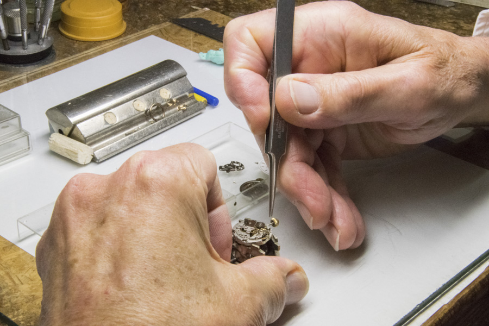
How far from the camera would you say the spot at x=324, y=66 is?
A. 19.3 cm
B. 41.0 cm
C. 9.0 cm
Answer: B
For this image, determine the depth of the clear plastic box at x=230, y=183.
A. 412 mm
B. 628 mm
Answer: A
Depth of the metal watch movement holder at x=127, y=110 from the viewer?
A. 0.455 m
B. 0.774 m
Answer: A
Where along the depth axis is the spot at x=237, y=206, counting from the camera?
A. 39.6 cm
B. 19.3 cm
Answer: A
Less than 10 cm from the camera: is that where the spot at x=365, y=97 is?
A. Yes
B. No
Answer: B
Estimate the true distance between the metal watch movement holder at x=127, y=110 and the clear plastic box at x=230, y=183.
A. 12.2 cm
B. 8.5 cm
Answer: B
